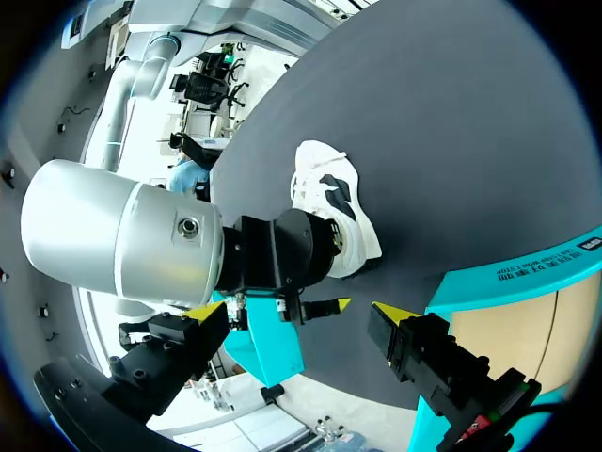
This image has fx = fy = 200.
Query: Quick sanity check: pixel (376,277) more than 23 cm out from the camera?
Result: yes
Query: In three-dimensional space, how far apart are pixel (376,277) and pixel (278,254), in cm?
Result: 24
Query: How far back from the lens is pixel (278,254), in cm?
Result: 18
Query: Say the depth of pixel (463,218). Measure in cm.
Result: 22
